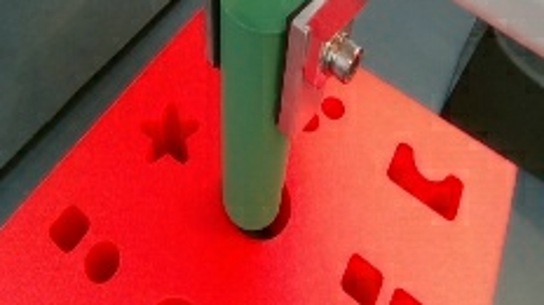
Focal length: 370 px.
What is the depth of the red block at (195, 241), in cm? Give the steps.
Actual span ≈ 25.1 cm
Opposite edges: (25, 206), (491, 303)
Span in the image = √((491 - 25)² + (303 - 206)²) = 476 px
Distance = focal length × actual span / span in the image = 370 × 25.1 / 476 = 19.5 cm
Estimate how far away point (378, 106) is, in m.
0.244
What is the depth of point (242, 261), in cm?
19.3
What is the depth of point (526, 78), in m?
0.253
